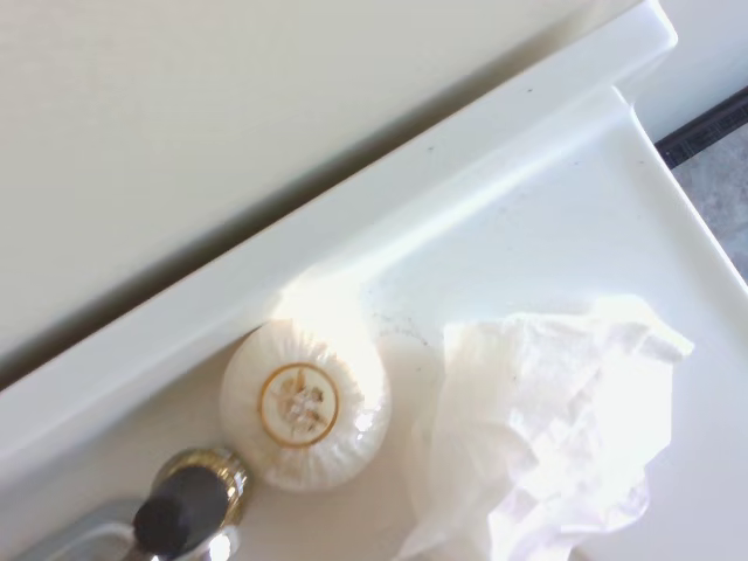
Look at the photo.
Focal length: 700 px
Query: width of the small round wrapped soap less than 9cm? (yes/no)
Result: Yes
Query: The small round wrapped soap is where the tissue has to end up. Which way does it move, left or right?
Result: Left
